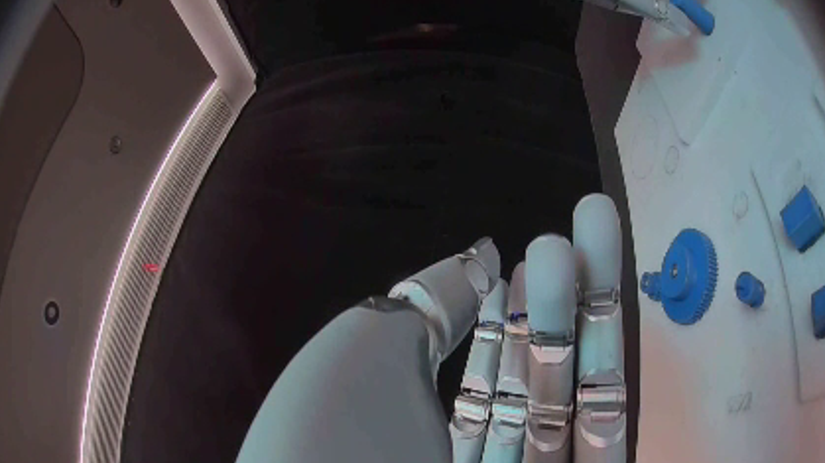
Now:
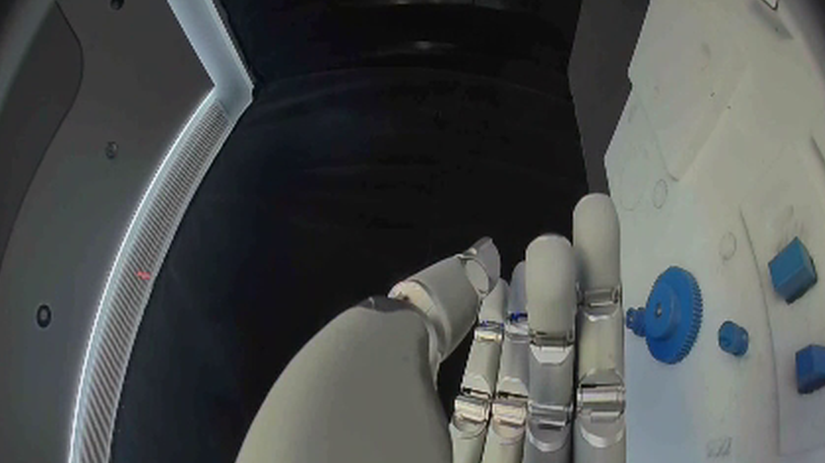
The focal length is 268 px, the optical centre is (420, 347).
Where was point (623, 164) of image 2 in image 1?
[633, 135]
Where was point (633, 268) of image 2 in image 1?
[646, 235]
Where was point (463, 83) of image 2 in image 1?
[469, 64]
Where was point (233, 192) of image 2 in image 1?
[239, 181]
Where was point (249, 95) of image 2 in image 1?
[252, 84]
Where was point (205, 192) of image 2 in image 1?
[211, 183]
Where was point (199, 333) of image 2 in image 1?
[209, 323]
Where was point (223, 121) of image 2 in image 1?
[227, 111]
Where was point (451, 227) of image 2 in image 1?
[461, 206]
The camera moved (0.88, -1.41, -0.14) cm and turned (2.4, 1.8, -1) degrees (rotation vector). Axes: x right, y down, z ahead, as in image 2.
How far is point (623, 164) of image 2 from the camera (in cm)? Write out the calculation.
Match in image 1: (633, 135)
Lens distortion: too large to triangulate
Depth by eye ~ 23.5 cm
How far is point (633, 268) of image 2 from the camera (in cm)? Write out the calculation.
Match in image 1: (646, 235)
Lens distortion: too large to triangulate
Depth by eye ~ 21.8 cm
